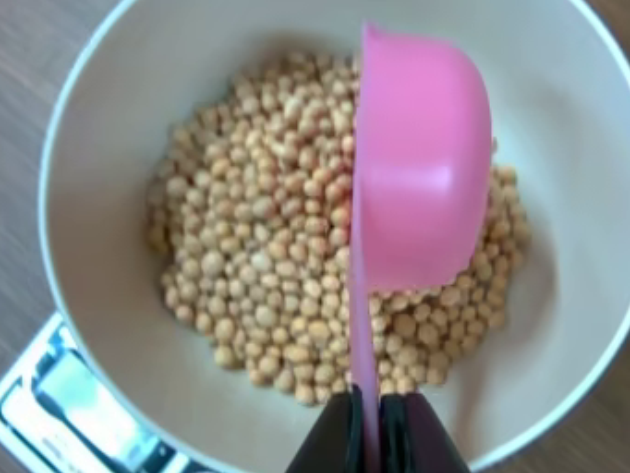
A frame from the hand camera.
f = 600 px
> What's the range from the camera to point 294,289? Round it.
8 inches
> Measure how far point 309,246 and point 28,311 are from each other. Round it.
6 inches
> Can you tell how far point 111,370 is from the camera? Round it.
6 inches
